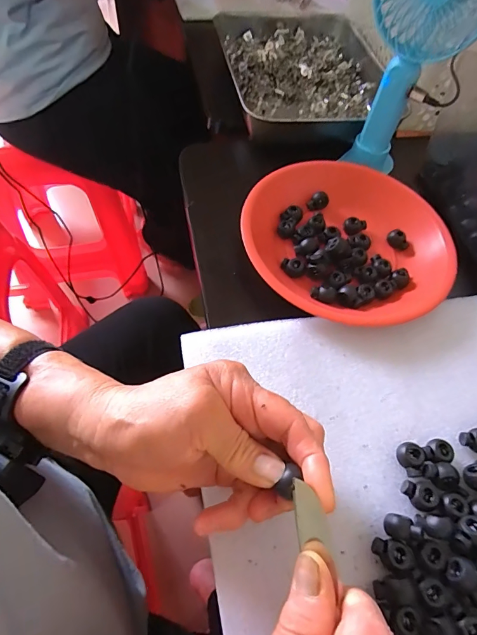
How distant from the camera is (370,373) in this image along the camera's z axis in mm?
305

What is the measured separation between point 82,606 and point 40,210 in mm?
1321

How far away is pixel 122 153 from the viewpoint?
0.74m

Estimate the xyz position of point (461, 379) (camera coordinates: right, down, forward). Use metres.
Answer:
(0.175, 0.048, 0.308)

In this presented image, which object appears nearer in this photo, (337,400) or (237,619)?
(237,619)

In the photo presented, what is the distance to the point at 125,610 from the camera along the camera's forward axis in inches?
11.40

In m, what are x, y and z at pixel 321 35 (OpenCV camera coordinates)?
(0.119, -0.407, 0.566)

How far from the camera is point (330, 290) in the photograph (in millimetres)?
339

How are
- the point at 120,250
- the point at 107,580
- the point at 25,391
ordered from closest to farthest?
the point at 25,391, the point at 107,580, the point at 120,250

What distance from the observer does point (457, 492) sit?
256 millimetres

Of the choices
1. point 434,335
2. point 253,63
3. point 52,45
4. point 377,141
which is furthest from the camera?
point 52,45

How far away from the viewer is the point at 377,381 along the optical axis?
0.30 meters

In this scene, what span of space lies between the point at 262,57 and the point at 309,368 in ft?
1.44

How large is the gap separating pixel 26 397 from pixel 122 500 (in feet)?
2.02

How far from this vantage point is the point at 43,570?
0.22 meters

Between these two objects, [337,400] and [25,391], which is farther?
[337,400]

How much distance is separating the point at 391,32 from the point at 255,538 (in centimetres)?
42.5

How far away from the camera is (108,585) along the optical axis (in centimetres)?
28.0

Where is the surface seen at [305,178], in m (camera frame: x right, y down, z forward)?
(0.069, -0.143, 0.402)

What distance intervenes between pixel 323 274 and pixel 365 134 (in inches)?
6.86

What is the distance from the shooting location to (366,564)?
238 mm

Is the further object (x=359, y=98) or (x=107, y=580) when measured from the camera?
(x=359, y=98)

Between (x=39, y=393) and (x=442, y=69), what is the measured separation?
1.618 ft
